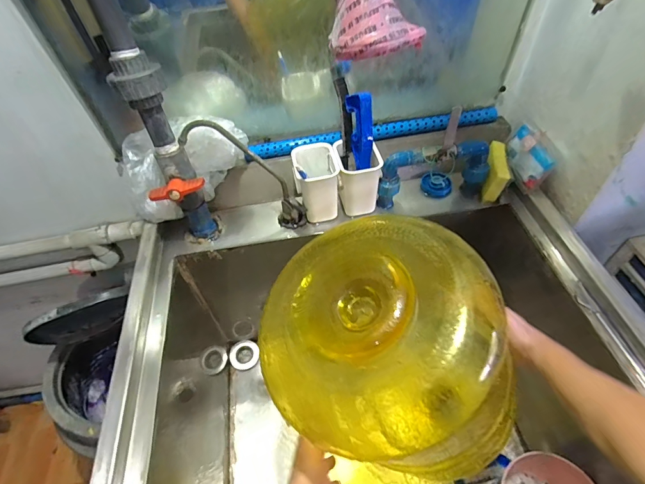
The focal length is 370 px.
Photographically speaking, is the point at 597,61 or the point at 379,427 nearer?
the point at 379,427

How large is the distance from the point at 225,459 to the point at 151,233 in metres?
0.51

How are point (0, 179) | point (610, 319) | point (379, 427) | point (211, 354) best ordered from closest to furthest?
point (379, 427) < point (610, 319) < point (0, 179) < point (211, 354)

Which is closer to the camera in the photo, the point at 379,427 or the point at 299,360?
the point at 379,427

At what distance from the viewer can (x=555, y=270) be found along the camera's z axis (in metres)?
0.59

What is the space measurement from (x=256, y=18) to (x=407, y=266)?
0.95 metres

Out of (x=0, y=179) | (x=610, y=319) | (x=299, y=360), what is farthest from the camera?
(x=0, y=179)

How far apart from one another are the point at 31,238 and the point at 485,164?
0.95 meters

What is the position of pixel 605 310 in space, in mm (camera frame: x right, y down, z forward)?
(405, 98, 531)

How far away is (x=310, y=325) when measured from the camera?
37.9 cm

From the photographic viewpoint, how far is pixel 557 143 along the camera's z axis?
627 millimetres

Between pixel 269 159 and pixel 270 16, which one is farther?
pixel 270 16

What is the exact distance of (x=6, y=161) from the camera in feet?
2.16

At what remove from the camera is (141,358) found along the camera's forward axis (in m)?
0.52

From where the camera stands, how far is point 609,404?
1.255 feet

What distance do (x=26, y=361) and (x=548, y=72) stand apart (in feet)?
5.92

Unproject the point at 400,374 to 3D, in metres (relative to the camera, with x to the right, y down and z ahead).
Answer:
(0.067, 0.113, 0.318)

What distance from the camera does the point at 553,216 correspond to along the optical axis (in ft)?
2.06

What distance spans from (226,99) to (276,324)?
1.521 feet

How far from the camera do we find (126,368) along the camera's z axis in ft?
1.65

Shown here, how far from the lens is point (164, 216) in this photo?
2.139ft

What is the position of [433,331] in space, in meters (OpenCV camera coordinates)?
(0.097, 0.079, 0.325)

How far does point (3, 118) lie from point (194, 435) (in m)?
0.74
